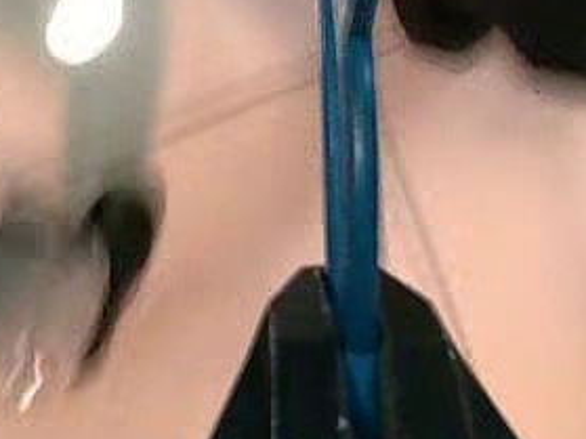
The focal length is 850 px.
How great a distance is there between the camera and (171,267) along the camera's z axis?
0.691m

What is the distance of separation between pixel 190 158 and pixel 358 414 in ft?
2.048

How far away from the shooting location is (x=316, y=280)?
3.88 inches

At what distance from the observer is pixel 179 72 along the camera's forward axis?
0.696 meters

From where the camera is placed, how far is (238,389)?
0.084m

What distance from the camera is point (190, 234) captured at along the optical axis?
694mm

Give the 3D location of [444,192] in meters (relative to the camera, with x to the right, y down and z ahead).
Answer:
(0.124, -0.023, 0.702)

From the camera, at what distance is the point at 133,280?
673 mm

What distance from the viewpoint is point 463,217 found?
0.707 m

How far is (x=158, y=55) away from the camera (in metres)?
0.697

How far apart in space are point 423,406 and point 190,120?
63.1 cm

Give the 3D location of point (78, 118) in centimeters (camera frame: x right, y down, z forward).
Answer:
(-17.8, -8.4, 70.0)
